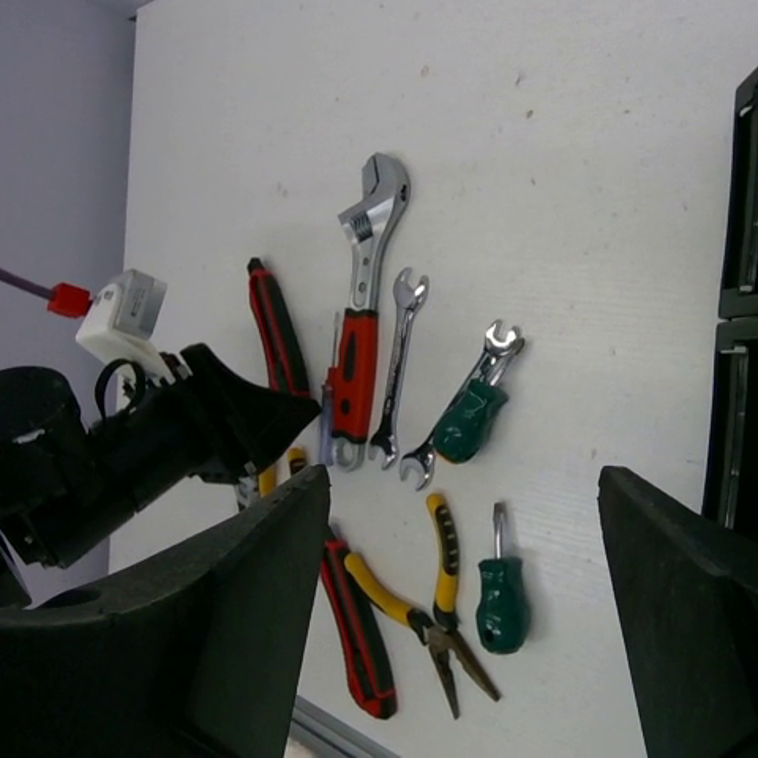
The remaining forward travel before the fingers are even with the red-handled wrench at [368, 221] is 0.34 metres.
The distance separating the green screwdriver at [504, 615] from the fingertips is 0.28 metres.
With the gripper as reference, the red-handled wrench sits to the left.
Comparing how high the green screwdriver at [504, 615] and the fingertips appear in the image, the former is lower.
